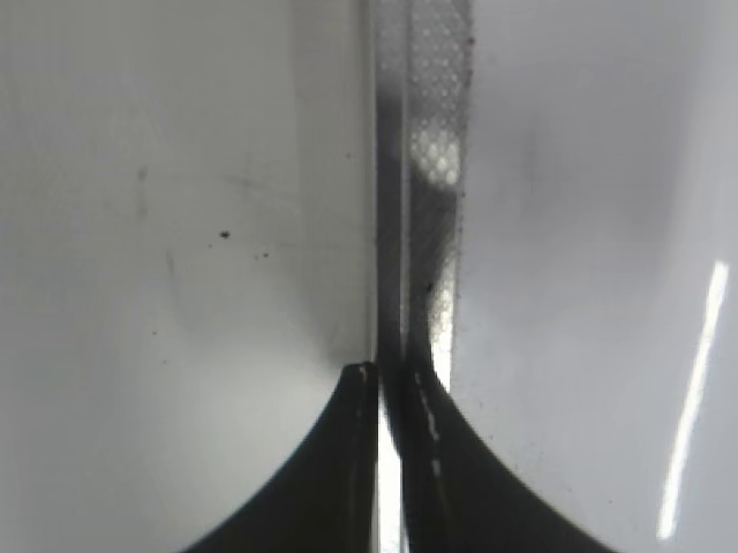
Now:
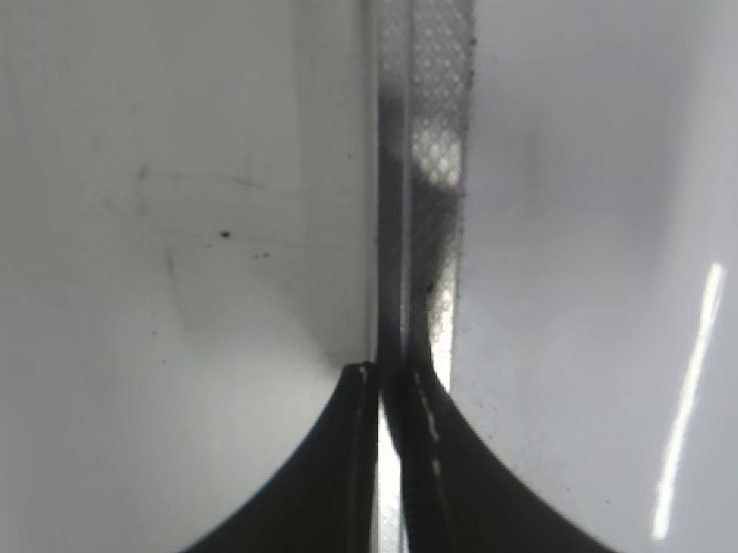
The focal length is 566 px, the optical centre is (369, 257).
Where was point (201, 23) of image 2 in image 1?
[197, 25]
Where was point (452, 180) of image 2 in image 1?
[451, 179]
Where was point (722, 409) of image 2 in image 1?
[725, 406]
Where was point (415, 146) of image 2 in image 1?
[414, 146]
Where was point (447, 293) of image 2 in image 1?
[447, 292]
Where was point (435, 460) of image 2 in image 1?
on the gripper
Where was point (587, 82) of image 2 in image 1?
[585, 79]
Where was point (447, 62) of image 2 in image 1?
[446, 62]
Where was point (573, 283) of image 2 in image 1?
[573, 282]
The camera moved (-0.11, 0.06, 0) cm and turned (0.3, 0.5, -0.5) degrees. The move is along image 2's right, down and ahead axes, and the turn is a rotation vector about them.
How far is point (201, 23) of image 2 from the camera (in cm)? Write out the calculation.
Same point in image 1: (197, 25)
Lens distortion: small
Without the rotation = (197, 25) rotated by (-0.3, -0.5, 0.5) degrees = (194, 26)
Parallax in x = 194 - 201 = -7 px, too small to triangulate
Depth ≈ 10.0 cm
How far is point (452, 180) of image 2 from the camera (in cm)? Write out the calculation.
Same point in image 1: (451, 179)
Lens distortion: small
Without the rotation = (451, 179) rotated by (-0.3, -0.5, 0.5) degrees = (447, 183)
Parallax in x = 447 - 452 = -5 px, too small to triangulate
Depth ≈ 11.0 cm
